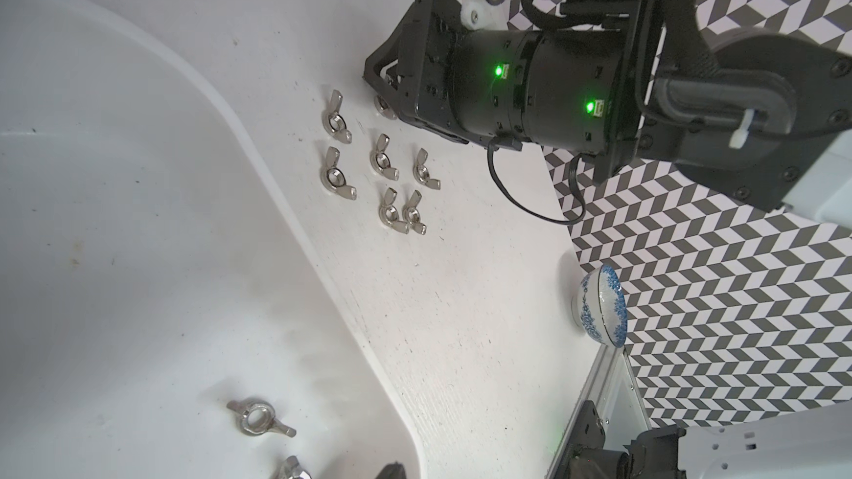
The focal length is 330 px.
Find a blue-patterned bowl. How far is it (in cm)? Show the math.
Location: (601, 309)
Edges: (600, 266), (603, 344)
Apparent span = √((603 − 600)² + (344 − 266)²) = 78 px
True span ≈ 10.5 cm
Distance = focal length × true span ÷ apparent span = 330 × 10.5 ÷ 78 = 44.4 cm
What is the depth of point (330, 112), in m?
0.220
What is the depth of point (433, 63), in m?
0.199
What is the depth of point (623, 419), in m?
0.559
